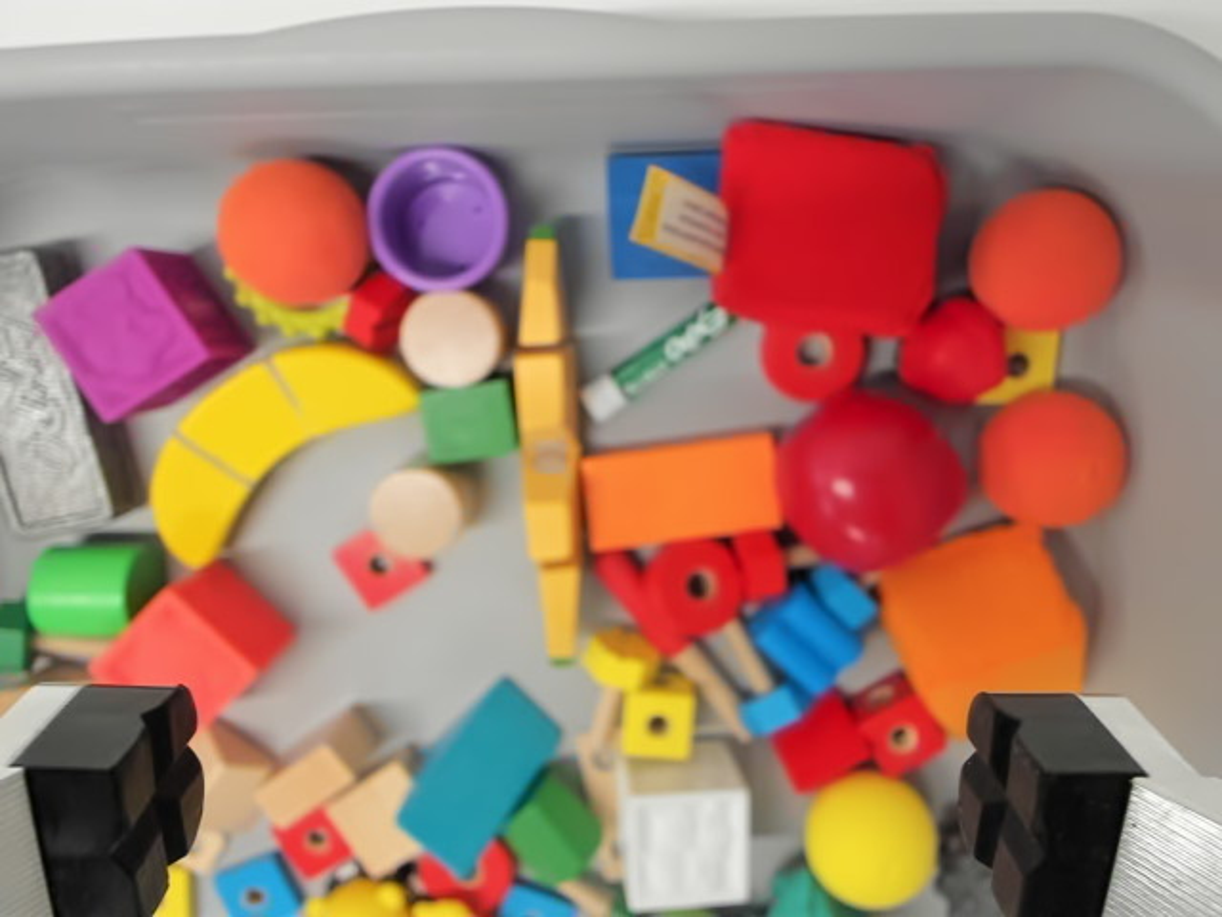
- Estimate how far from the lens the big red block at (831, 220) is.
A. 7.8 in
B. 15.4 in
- B.
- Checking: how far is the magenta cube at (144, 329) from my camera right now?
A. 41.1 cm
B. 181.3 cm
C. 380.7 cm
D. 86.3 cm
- A.
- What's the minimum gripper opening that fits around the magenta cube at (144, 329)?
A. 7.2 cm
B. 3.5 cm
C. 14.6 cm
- A.
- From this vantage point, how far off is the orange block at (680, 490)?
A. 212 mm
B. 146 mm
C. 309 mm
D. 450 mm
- D.
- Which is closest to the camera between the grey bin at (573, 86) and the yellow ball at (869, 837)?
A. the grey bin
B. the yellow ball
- A.
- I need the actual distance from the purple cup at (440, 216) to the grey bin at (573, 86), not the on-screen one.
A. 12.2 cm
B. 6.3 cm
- A.
